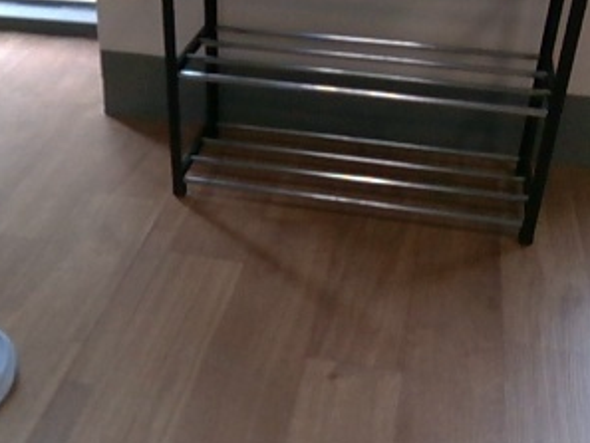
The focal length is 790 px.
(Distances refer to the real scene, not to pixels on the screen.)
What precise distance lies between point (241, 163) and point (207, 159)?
0.05m

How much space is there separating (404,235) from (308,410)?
349mm

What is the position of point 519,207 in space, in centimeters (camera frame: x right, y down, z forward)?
(31.8, -2.0, 114.7)

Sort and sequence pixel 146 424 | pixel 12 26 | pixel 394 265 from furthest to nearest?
1. pixel 12 26
2. pixel 394 265
3. pixel 146 424

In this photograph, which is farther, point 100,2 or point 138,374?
point 100,2

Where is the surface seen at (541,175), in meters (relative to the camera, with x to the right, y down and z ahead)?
(0.318, -0.060, 1.046)

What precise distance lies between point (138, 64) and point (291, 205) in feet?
1.39

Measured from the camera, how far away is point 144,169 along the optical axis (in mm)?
1196

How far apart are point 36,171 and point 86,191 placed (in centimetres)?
10.4

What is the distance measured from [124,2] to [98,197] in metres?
0.37

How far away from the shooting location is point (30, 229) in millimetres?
1043

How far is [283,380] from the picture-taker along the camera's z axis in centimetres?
82.8

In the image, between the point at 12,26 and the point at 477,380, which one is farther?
the point at 12,26

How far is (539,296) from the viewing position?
3.163 feet

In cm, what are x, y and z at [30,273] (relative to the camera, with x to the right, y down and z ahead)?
(-32.7, 6.4, 96.1)

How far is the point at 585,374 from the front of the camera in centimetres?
85.2

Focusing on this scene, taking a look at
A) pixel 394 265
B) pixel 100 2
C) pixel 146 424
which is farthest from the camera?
pixel 100 2

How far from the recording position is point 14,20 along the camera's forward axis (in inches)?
65.59

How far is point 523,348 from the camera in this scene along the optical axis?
34.86 inches

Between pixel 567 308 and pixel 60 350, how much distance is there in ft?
1.91

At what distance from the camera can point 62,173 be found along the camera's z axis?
1.17 meters

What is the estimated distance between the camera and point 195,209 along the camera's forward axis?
1.11 meters

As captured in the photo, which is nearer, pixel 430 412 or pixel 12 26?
pixel 430 412
